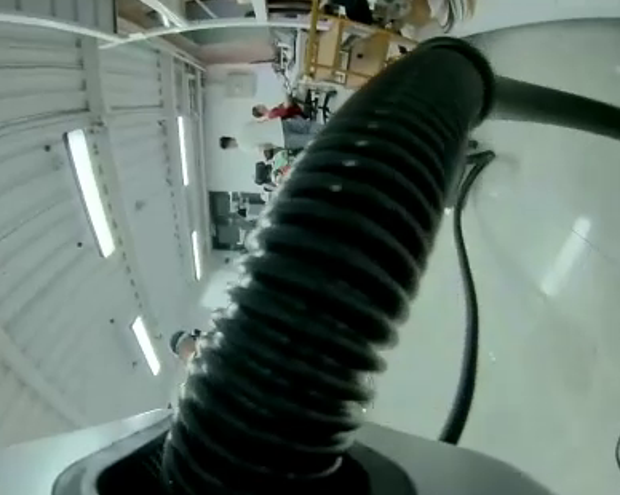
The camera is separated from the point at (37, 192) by 1241 mm.
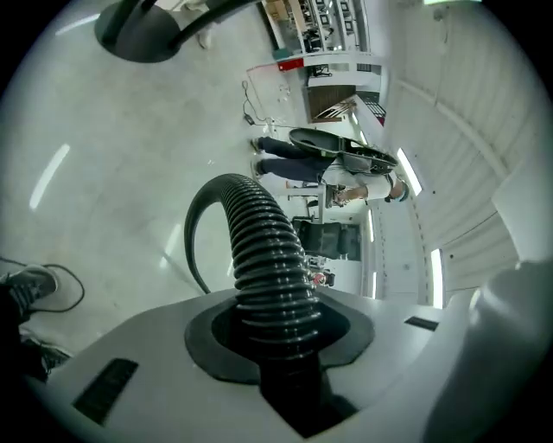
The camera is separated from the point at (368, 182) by 996 mm.
